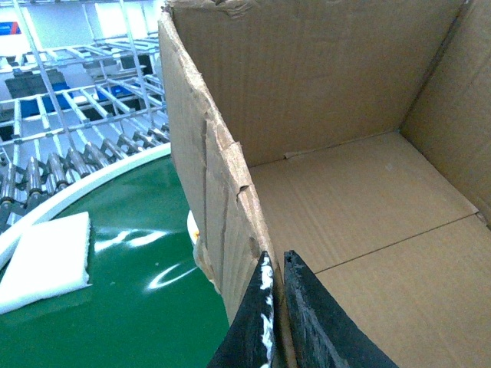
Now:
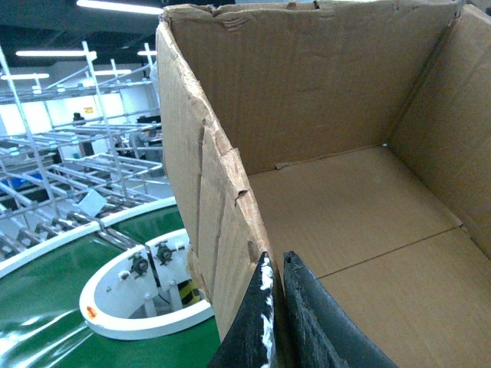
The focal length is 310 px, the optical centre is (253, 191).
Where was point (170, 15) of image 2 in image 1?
moved
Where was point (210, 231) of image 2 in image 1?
moved
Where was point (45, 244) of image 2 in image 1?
[146, 153]
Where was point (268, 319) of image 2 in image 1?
on the gripper
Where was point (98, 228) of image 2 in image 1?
hidden
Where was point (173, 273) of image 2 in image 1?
hidden
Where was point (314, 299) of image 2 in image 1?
on the gripper
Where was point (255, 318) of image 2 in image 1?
on the gripper
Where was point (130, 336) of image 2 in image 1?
hidden
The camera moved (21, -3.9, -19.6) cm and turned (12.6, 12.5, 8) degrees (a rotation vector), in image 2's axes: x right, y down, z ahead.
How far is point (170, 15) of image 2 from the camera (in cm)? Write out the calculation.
In image 1: it moved, so can't triangulate
Estimated depth ≈ 21.3 cm
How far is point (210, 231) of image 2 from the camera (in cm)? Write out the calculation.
In image 1: it moved, so can't triangulate
Estimated depth ≈ 15.5 cm
